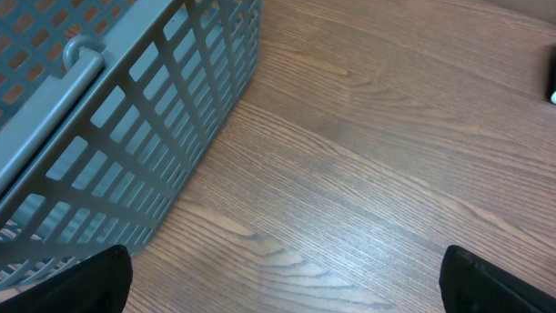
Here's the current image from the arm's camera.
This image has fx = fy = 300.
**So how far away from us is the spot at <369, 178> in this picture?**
39.9cm

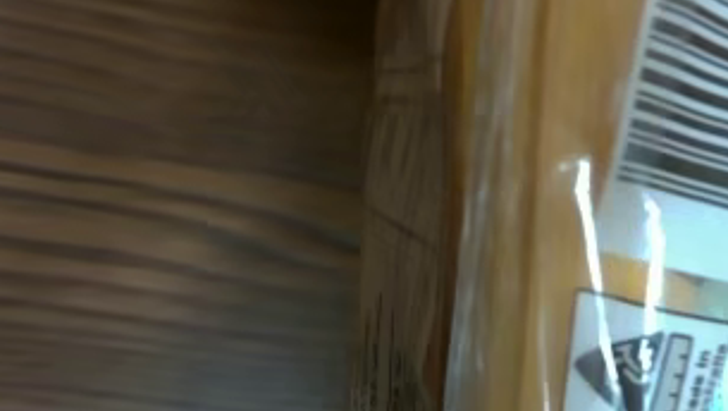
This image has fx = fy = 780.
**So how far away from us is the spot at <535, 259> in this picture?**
6.4cm

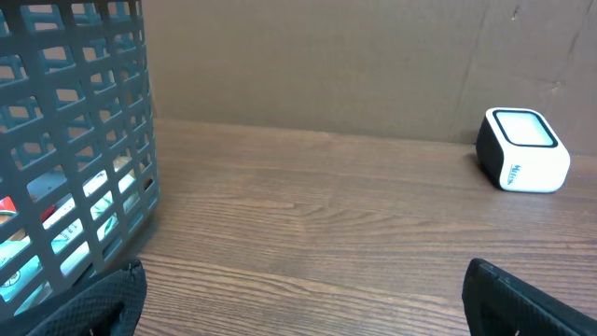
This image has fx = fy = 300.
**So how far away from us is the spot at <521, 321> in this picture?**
6.6cm

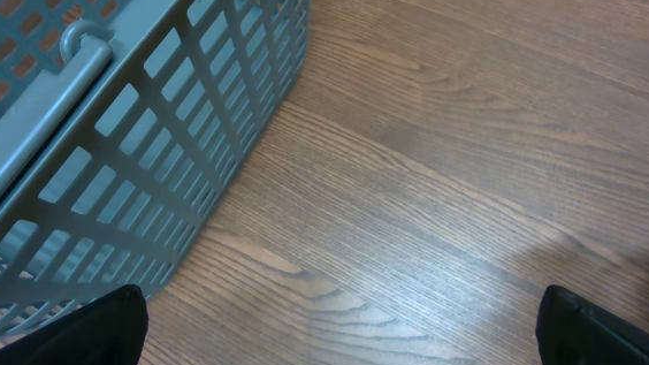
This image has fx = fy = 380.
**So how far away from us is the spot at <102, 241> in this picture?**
21.8cm

